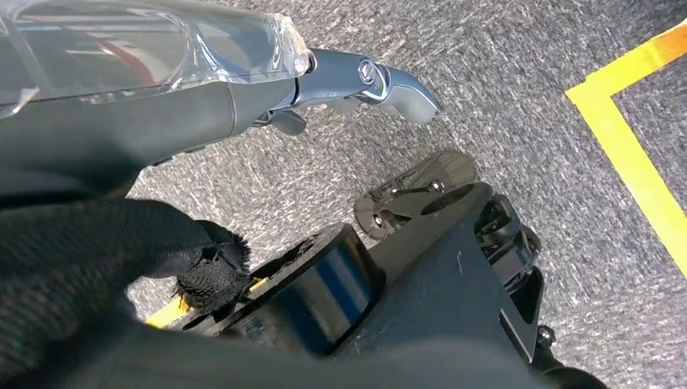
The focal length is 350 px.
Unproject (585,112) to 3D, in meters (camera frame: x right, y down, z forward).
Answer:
(0.251, -0.089, 0.361)

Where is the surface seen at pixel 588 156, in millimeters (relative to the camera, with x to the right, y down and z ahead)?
(259, -44, 367)

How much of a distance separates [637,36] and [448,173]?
22.0cm

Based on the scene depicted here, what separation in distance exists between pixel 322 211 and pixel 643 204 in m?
0.361

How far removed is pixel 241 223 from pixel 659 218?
0.507 meters

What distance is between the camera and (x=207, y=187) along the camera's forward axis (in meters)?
0.535

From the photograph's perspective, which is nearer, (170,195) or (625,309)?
(625,309)

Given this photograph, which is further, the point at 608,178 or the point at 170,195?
the point at 170,195

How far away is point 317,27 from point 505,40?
21.9cm

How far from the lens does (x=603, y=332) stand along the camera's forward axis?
39.1 cm

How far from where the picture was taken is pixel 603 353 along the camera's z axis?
15.53 inches

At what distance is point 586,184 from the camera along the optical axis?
37.2 centimetres

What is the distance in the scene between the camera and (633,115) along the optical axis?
1.144ft

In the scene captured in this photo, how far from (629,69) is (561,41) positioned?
68mm

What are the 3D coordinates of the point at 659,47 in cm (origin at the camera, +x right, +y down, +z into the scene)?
(30.2, -14.4, 33.3)

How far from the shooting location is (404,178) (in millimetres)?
431

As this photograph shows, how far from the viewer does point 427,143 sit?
42.0 centimetres

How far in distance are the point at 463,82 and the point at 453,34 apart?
0.176ft

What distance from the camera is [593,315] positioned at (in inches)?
15.40

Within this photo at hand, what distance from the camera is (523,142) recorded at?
38.5 centimetres

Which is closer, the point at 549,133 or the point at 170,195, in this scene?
the point at 549,133
